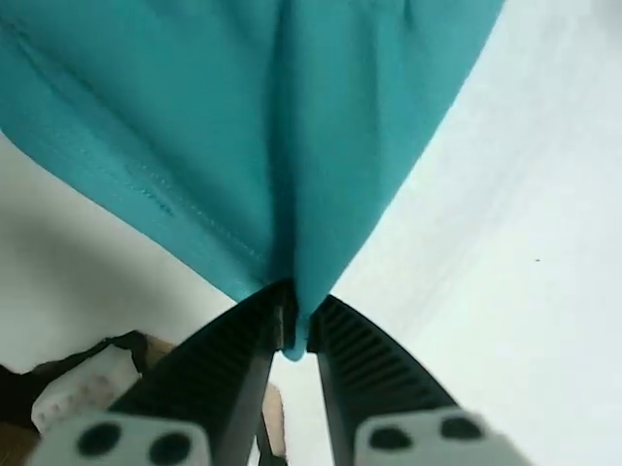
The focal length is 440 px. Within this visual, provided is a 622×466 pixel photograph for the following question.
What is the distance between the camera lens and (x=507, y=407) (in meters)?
0.20

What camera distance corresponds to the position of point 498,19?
0.13 meters

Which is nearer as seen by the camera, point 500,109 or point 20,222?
point 500,109

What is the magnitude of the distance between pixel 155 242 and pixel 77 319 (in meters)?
0.06

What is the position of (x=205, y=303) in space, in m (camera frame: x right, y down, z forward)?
(-0.048, 0.029, 0.183)

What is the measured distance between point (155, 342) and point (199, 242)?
6.1 centimetres

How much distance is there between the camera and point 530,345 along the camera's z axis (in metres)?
0.18

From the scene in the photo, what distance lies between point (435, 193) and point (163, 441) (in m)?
0.12

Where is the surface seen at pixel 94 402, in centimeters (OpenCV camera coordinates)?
(-9.8, 7.3, 19.1)

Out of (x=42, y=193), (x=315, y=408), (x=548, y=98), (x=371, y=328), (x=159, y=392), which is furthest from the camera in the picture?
(x=315, y=408)

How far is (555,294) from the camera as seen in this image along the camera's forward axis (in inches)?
6.69

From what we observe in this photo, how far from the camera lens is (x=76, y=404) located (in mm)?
191

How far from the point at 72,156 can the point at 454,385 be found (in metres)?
0.18

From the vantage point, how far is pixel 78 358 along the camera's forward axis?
7.88 inches

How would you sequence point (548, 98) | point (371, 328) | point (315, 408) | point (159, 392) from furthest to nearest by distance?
point (315, 408) → point (548, 98) → point (371, 328) → point (159, 392)

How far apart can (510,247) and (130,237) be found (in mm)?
144

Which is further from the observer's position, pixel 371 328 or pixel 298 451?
pixel 298 451

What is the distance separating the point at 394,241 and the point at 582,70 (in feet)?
0.27

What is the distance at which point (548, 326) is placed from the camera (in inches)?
6.95

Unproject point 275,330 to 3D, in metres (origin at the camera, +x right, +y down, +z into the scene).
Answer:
(-0.013, 0.027, 0.120)

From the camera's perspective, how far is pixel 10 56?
14.0 centimetres

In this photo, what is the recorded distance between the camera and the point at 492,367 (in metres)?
0.19

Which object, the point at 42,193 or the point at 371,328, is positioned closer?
the point at 371,328
